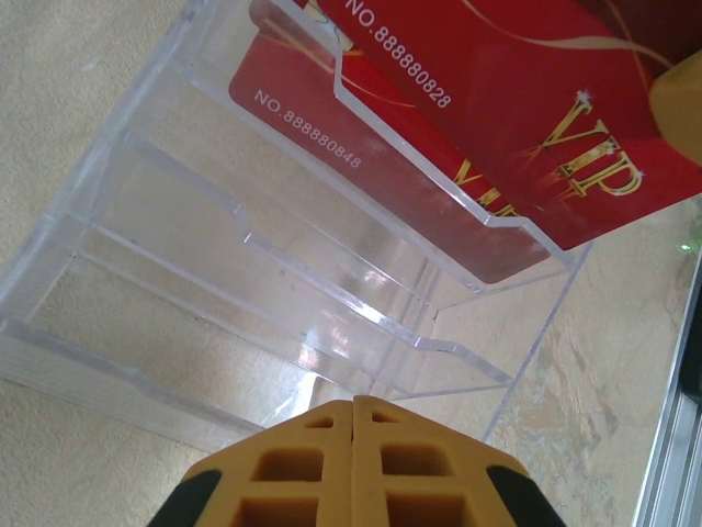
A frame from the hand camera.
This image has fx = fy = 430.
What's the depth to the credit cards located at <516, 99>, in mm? 78 mm
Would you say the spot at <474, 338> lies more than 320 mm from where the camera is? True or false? false
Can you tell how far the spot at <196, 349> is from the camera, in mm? 118 mm
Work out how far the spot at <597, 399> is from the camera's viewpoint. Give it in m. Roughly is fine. 0.21 m
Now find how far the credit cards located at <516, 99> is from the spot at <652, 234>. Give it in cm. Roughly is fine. 21 cm
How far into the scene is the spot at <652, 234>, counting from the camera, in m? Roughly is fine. 0.24 m
